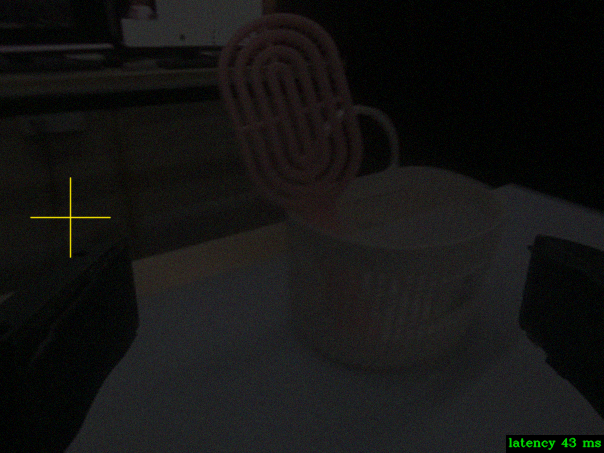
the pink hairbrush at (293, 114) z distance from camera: 24.7 centimeters
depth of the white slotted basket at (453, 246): 23.6 centimeters
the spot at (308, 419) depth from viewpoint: 24.1 centimeters
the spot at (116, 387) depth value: 25.5 centimeters
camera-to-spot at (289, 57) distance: 24.0 centimeters
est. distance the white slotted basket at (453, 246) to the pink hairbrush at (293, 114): 12.2 centimeters
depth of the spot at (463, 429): 24.1 centimeters
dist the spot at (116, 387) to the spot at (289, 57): 23.2 centimeters
